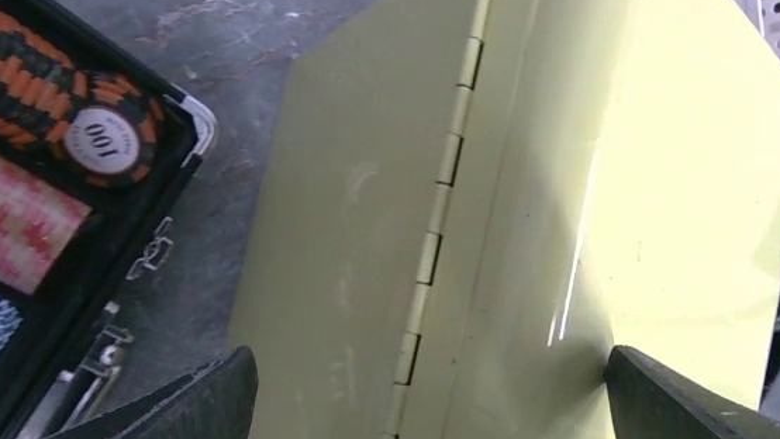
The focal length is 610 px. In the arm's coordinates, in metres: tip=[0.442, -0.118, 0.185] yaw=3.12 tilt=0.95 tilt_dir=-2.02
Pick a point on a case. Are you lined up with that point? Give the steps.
Case: pixel (57, 360)
Going straight down, the gripper lands at: (429, 362)
Offset right in the image ≈ -0.082 m
Offset up in the image ≈ -0.012 m
Image right, in the arm's axes = (cos(yaw), sin(yaw)) = (cos(3.12), sin(3.12)) = (-1.000, 0.022)
Image up, in the arm's axes = (-sin(yaw), cos(yaw)) = (-0.022, -1.000)
Move = offset right × image right + offset up × image up = -0.082 × (-1.000, 0.022) + (-0.012) × (-0.022, -1.000) = (0.082, 0.010) m
New position = tip + move = (0.442, -0.118) + (0.082, 0.010) = (0.524, -0.108) m
Distance to move = √(0.082² + 0.010²) = 0.083 m
Lined up (within 0.02 m)? 0.083 ≥ 0.02, so no
